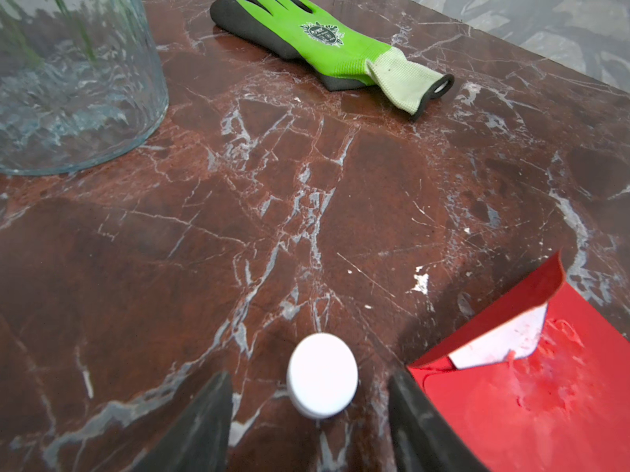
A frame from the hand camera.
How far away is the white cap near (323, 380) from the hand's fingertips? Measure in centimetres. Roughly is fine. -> The gap is 1 centimetre.
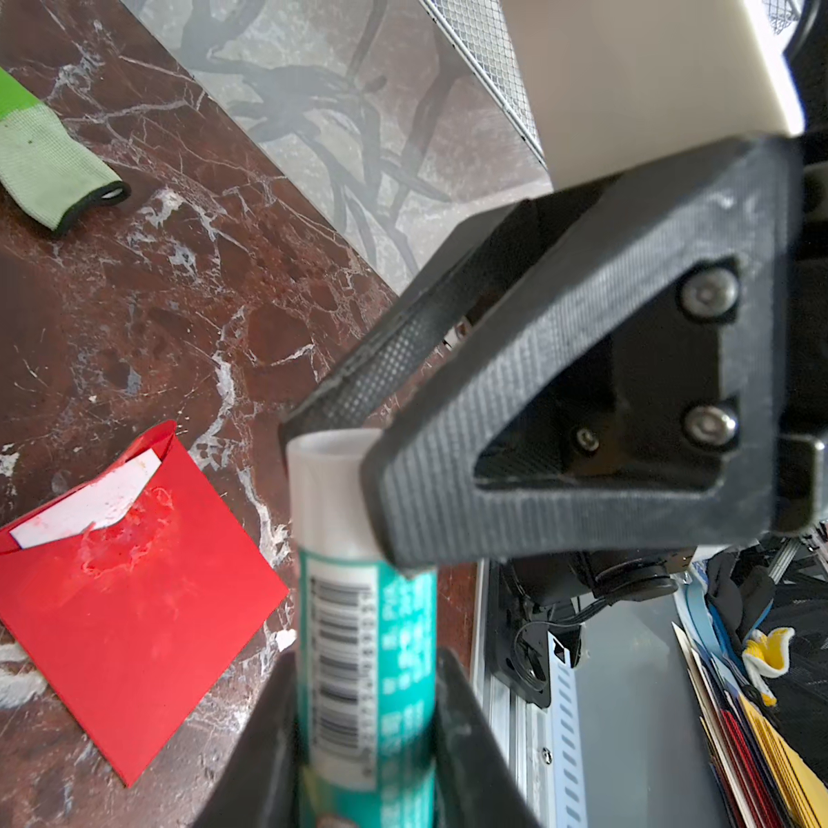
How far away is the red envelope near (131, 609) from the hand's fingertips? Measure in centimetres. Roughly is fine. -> The gap is 16 centimetres.
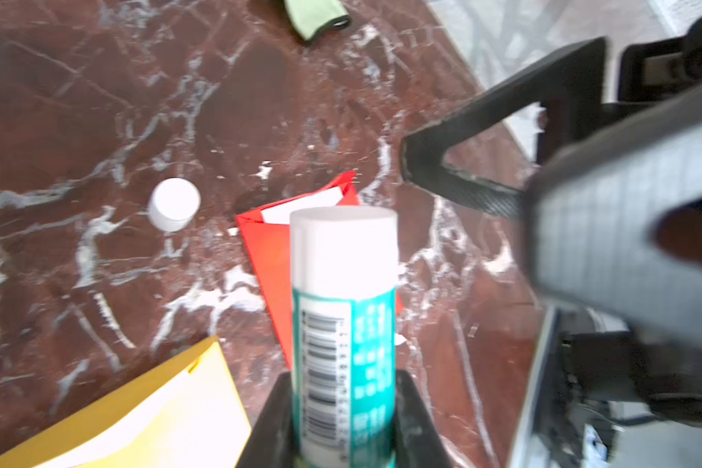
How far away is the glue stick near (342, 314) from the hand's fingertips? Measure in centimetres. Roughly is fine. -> The gap is 4 centimetres.
